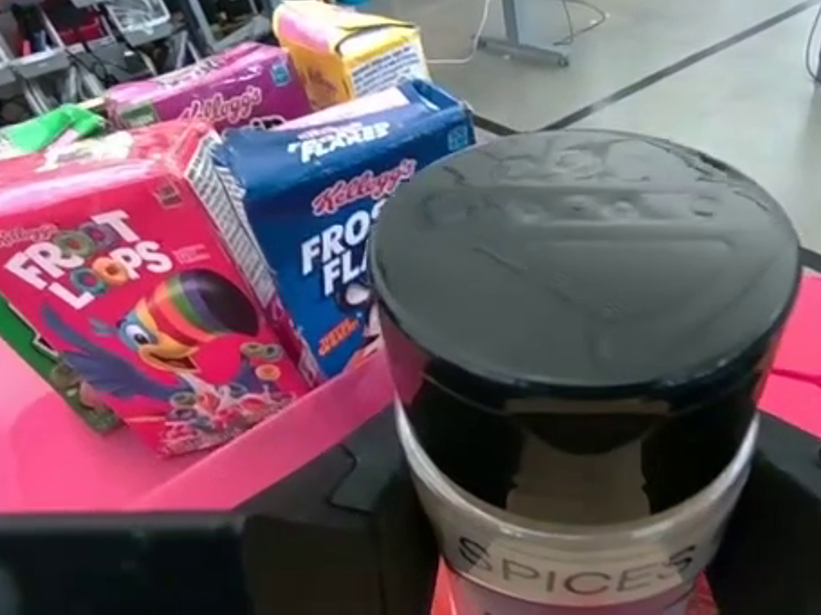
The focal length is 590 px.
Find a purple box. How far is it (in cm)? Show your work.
Position in the image: (217, 89)
Edge pixels: (104, 101), (300, 77)
Size in the image = sqrt((300 - 104)^2 + (101 - 77)^2) = 197 px
Actual size ≈ 7.7 cm
Depth = focal length * actual size / size in the image = 590 * 7.7 / 197 = 23.1 cm
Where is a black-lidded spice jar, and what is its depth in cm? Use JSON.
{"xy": [585, 347], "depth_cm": 5.5}
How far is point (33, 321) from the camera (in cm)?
19.4
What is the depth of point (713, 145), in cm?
200.9
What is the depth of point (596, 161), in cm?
7.8
